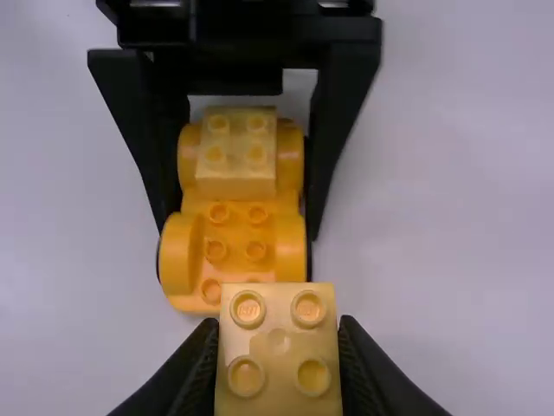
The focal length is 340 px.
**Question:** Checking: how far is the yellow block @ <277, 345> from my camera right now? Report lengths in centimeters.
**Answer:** Roughly 8.7 cm from the viewpoint.

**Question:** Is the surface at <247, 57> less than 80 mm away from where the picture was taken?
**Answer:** No

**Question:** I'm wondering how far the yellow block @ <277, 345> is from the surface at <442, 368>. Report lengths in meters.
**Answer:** Just about 0.087 m.

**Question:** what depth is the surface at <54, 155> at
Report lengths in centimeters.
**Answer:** Approximately 18.6 cm.

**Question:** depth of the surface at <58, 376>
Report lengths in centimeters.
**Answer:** Looks like 13.6 cm.

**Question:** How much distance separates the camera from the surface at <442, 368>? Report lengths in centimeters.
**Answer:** The depth is 13.6 cm.

